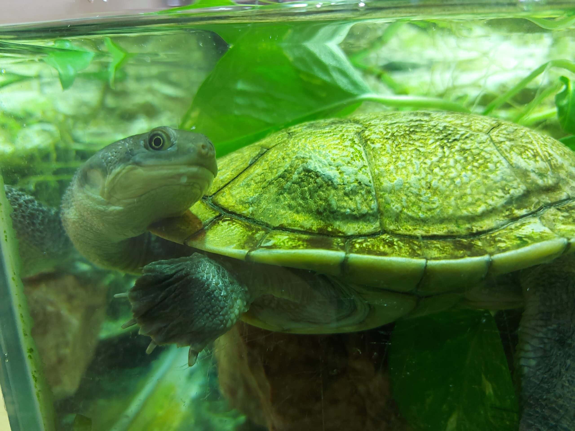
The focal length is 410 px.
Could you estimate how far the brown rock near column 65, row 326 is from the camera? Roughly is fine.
9 inches
